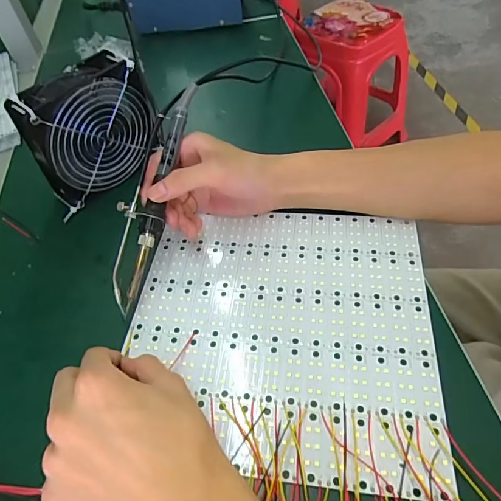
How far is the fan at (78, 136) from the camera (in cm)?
43.0
